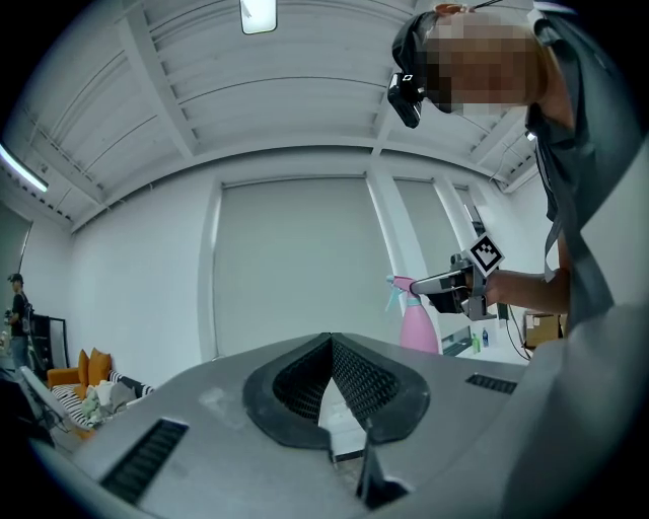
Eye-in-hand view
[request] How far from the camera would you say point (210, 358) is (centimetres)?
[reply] 85.4
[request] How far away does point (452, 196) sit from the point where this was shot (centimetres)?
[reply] 146.0
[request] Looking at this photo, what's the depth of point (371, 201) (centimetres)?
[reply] 144.8
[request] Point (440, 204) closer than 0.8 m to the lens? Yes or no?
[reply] No.
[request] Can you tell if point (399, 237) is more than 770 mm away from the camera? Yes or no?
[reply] Yes.
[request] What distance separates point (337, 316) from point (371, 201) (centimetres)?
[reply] 114.0
